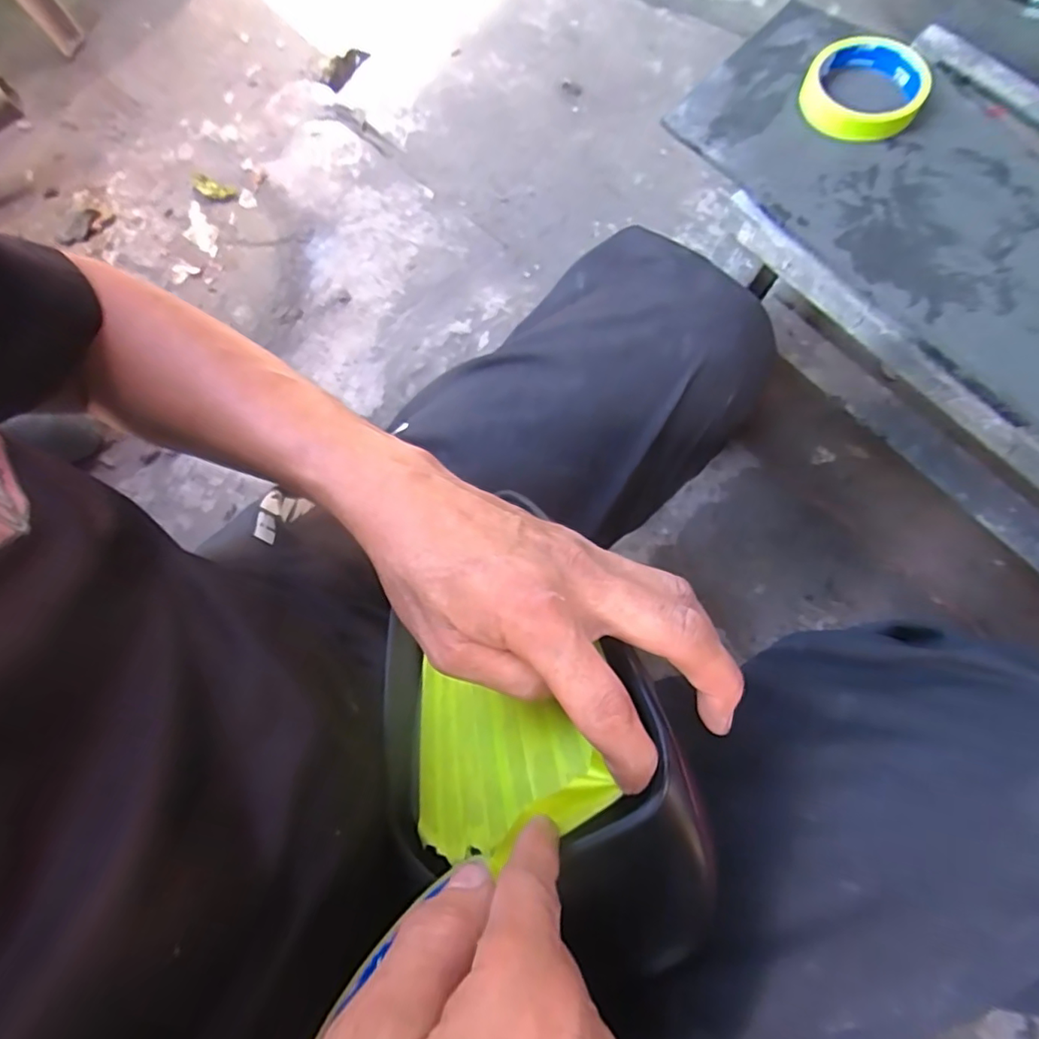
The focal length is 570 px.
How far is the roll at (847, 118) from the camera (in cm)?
45.8
